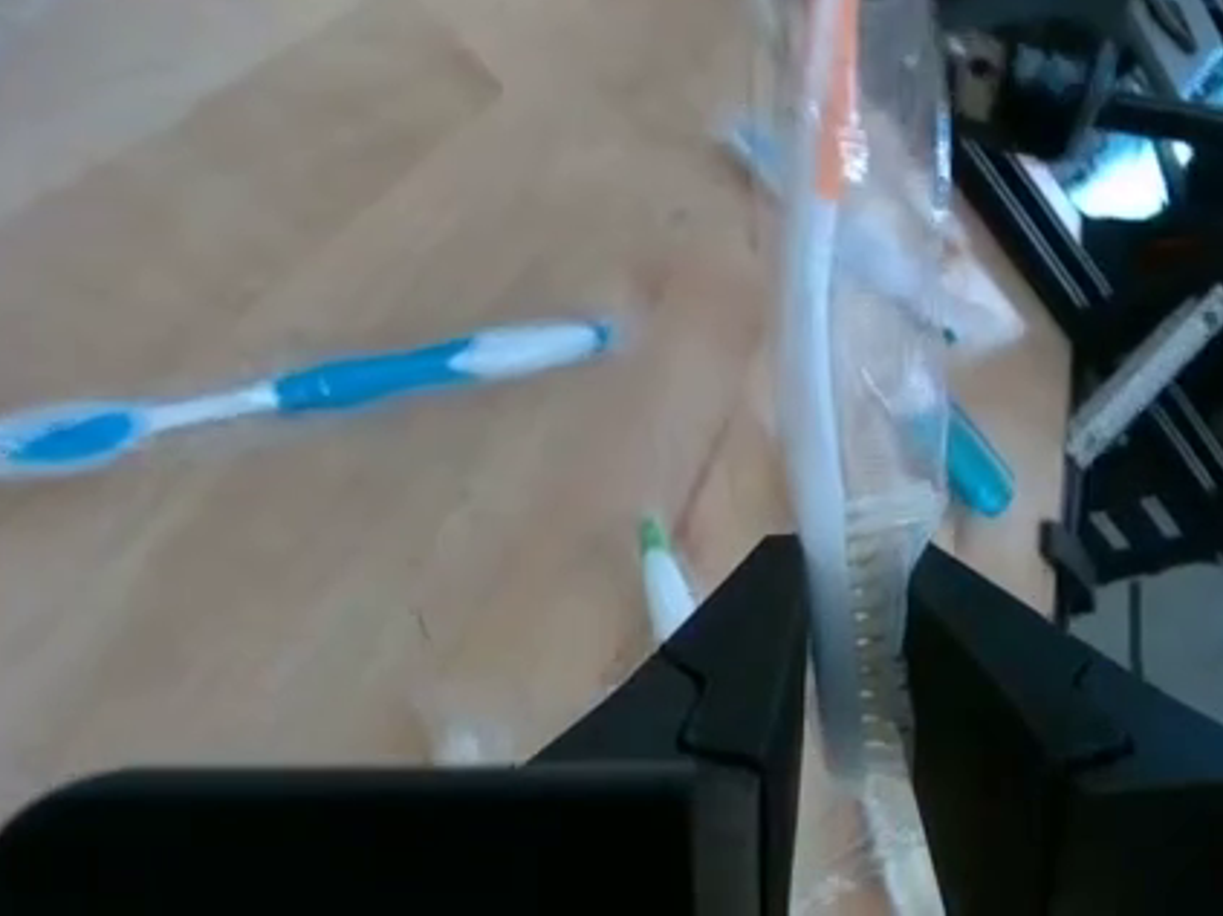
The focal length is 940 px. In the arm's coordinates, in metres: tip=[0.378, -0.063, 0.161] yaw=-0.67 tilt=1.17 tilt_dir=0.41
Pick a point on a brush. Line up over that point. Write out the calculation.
Brush: pixel (831, 310)
Going straight down, the gripper lands at: (840, 567)
Error right in the image ~ -0.012 m
Error up in the image ~ 0.026 m
Image right, in the arm's axes = (cos(yaw), sin(yaw)) = (cos(-0.67), sin(-0.67)) = (0.784, -0.621)
Image up, in the arm's axes = (-sin(yaw), cos(yaw)) = (0.621, 0.784)
Move = error right * image right + error up * image up = -0.012 * (0.784, -0.621) + 0.026 * (0.621, 0.784) = (0.007, 0.028) m
New position = tip + move = (0.378, -0.063) + (0.007, 0.028) = (0.385, -0.035) m
Distance to move = sqrt(0.007**2 + 0.028**2) = 0.029 m
Already lined up (within 0.02 m)? 0.029 >= 0.02, so no
